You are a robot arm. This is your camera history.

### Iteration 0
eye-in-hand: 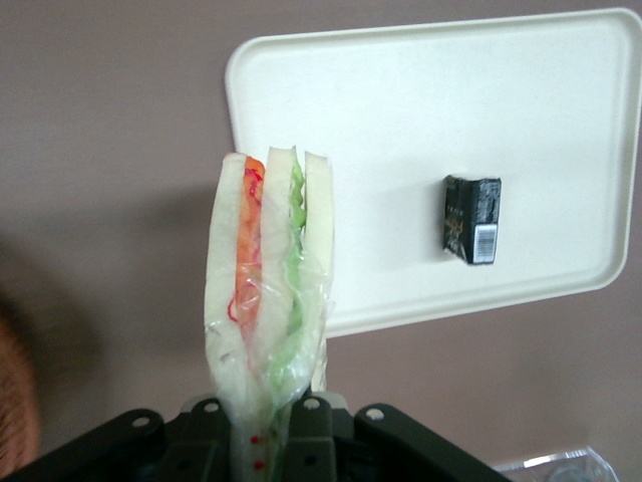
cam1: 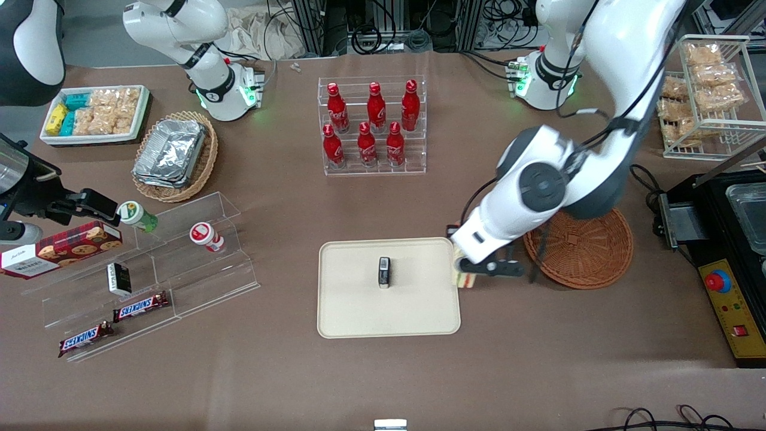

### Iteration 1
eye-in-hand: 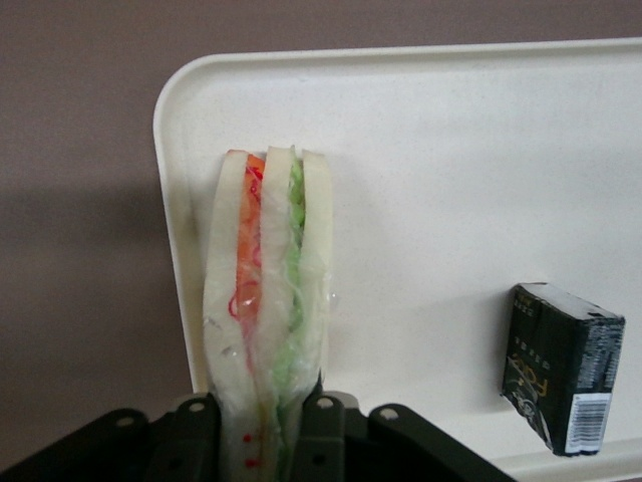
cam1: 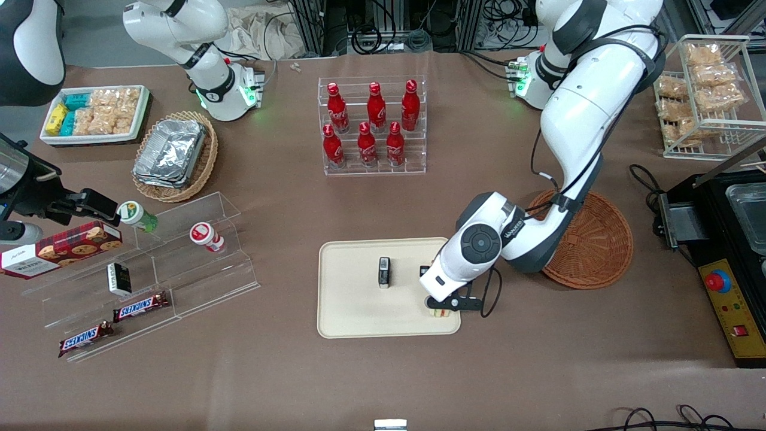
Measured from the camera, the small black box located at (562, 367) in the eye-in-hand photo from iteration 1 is 18.2 cm away.
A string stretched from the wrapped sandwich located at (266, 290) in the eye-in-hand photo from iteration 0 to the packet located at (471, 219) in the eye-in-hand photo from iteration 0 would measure 24.3 cm.
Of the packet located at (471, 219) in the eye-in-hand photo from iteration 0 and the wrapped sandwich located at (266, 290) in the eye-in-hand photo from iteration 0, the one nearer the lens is the wrapped sandwich.
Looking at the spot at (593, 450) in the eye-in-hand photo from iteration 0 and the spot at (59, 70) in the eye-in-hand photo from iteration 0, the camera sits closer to the spot at (59, 70) in the eye-in-hand photo from iteration 0.
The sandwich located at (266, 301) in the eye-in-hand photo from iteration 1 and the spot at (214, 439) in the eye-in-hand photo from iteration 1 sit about 4.2 cm from each other.
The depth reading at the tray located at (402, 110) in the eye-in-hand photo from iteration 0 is 34.7 cm.
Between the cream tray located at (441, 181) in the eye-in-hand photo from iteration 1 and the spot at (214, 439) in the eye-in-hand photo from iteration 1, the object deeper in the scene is the cream tray located at (441, 181) in the eye-in-hand photo from iteration 1.
